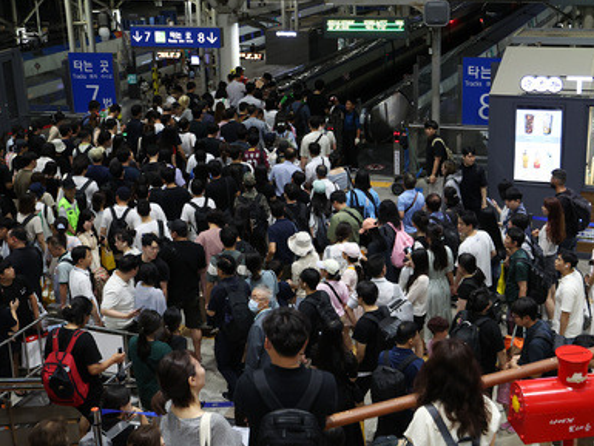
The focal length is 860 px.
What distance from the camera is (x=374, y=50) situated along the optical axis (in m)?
25.0

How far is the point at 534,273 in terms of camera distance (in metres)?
7.29

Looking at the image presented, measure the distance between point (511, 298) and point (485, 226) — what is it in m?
2.18

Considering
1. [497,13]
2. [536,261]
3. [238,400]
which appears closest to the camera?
[238,400]

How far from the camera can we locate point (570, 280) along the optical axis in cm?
672

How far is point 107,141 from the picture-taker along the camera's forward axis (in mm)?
10937

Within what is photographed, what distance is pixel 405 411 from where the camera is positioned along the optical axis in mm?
4615

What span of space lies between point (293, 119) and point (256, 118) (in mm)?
1117

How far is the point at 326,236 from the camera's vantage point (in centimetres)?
900

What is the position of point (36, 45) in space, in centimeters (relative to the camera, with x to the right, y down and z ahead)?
(-943, -642, 3111)

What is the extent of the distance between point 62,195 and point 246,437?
218 inches

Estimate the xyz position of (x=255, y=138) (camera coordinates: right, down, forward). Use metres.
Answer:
(-0.53, -1.08, 10.88)

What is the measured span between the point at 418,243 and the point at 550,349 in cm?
292

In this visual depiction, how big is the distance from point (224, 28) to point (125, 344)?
11510 mm

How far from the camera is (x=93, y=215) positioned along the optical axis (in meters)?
8.46

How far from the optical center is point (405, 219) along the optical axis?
9647mm

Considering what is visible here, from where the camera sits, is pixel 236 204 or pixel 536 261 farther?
pixel 236 204

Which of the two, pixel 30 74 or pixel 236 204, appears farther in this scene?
pixel 30 74

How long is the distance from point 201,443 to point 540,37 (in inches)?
416

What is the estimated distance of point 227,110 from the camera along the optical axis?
1305cm

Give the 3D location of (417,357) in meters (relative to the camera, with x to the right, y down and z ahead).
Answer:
(0.79, 0.88, 5.64)

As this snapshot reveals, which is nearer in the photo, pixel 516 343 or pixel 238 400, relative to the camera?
pixel 238 400

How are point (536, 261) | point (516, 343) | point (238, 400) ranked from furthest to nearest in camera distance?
point (536, 261) → point (516, 343) → point (238, 400)
